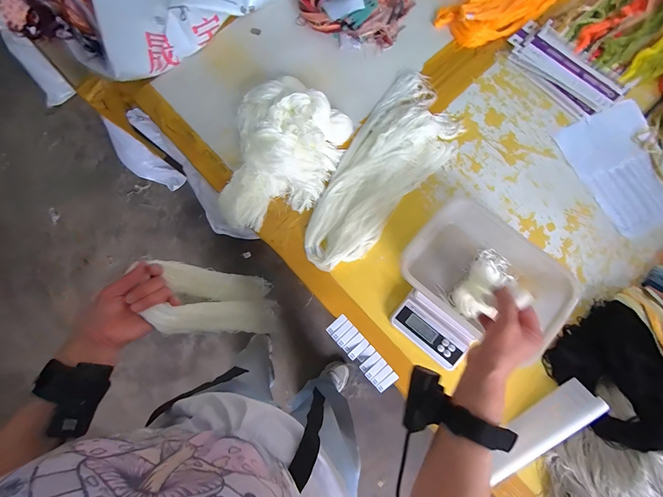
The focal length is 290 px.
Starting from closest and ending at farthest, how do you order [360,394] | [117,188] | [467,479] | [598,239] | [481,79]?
[467,479]
[598,239]
[481,79]
[360,394]
[117,188]

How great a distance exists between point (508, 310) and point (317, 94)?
0.55 m

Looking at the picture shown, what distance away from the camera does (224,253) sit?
1372 millimetres

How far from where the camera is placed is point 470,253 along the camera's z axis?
60.4cm

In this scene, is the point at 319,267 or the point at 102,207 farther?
the point at 102,207

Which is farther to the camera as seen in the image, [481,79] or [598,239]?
[481,79]

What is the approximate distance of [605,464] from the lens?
1.673ft

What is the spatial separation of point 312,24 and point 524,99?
57.6cm

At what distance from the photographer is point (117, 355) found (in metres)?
1.31

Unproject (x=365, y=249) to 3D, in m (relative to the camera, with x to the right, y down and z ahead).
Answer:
(0.074, 0.003, 0.643)

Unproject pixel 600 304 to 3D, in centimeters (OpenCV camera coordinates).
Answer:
(55.9, 11.6, 61.2)

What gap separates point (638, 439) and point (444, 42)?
0.94 m

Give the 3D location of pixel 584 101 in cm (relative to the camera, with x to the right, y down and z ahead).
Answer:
(62.3, -36.3, 72.4)

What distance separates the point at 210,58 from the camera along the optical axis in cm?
78.8

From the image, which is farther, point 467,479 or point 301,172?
point 301,172

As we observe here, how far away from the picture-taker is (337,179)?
26.52 inches

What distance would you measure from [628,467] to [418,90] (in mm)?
849

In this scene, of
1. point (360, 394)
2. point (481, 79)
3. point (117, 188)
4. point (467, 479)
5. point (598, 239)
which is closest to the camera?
point (467, 479)

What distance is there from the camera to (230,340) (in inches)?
50.58

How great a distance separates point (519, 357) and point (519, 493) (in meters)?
0.41

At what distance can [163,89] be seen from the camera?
0.77 m

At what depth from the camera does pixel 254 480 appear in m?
0.21

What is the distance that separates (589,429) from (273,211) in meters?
0.75
